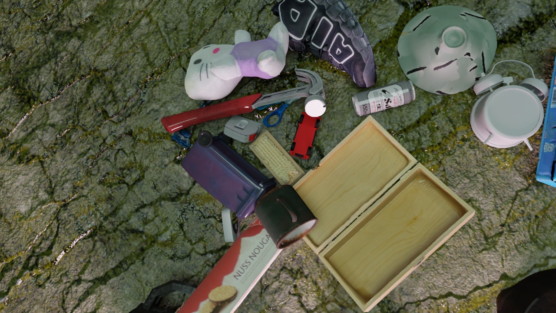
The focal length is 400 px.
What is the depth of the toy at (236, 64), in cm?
72.7
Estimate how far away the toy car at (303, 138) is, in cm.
75.9
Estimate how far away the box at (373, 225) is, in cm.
71.4
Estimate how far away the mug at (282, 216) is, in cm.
67.7
